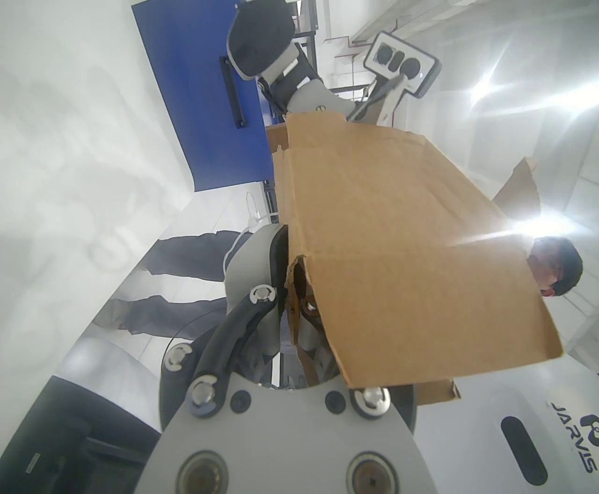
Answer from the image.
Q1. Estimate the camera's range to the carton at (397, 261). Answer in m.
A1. 0.072 meters.

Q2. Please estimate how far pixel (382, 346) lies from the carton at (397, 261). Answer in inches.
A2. Around 1.1 inches.

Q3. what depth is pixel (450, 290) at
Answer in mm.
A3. Maybe 68 millimeters.

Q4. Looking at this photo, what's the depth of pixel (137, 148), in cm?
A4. Maybe 34.0 centimeters.

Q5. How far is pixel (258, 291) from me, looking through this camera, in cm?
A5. I'd estimate 8.7 centimeters.

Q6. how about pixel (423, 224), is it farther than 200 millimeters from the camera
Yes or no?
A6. No.

